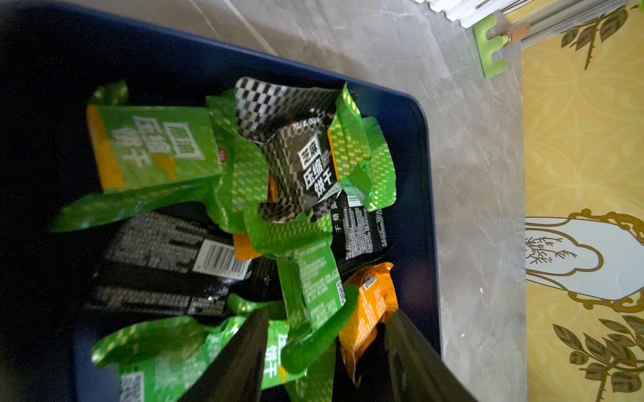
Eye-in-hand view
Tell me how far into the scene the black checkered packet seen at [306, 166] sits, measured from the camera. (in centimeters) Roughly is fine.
12 centimeters.

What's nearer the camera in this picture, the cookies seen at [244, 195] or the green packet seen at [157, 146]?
The green packet.

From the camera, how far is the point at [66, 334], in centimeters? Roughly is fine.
10 centimeters.

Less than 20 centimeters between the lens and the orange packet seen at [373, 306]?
Yes.

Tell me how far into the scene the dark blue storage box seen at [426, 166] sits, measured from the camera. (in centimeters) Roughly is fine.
16 centimeters.

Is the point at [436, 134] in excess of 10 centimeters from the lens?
Yes.

